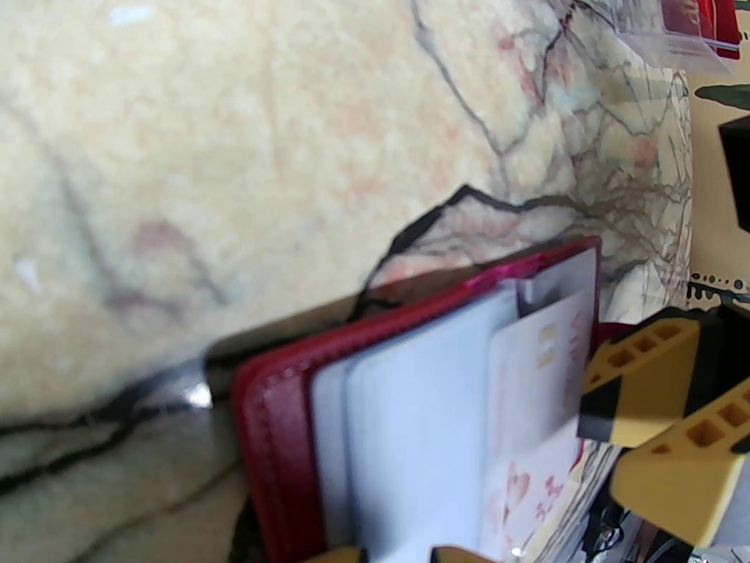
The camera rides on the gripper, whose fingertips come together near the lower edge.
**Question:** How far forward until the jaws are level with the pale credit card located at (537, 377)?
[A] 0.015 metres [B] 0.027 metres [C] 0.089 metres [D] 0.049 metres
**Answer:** D

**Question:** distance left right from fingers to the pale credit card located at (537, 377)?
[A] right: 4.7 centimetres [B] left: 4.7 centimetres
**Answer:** A

